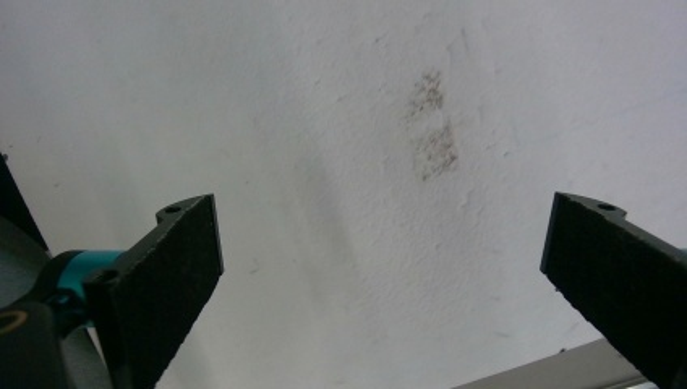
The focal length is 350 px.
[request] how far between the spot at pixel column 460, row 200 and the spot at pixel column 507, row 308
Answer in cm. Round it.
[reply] 7 cm.
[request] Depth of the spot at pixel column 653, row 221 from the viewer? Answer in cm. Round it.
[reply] 20 cm.
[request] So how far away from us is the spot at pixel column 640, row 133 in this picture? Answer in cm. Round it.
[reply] 19 cm.
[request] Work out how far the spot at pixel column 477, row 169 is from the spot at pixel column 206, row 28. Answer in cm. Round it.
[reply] 16 cm.
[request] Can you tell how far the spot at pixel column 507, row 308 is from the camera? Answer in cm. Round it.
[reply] 20 cm.
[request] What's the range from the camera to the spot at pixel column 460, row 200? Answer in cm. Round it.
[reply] 19 cm.
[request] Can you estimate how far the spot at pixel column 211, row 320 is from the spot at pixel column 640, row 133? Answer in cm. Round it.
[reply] 26 cm.
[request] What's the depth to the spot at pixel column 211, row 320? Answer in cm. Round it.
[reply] 19 cm.
